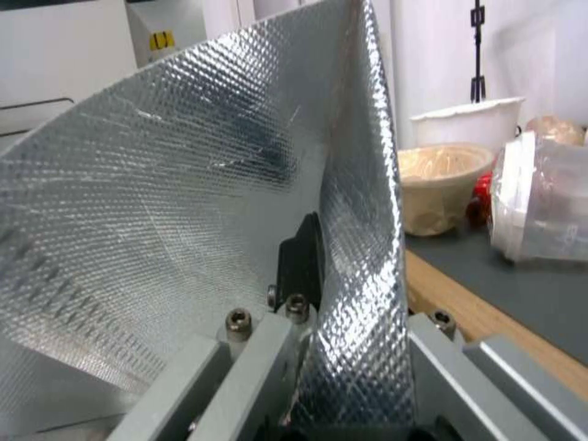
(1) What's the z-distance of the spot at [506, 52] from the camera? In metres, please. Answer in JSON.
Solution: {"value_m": 0.828}
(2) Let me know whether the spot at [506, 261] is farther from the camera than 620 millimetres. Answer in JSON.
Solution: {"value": false}
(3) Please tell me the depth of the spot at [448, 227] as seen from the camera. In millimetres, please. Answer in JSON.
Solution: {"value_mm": 342}
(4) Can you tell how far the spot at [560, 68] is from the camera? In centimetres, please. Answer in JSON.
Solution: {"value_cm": 67.8}
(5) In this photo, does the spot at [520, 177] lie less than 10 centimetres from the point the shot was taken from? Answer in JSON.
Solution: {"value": false}
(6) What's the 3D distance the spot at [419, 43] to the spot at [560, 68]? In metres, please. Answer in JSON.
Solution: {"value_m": 0.557}
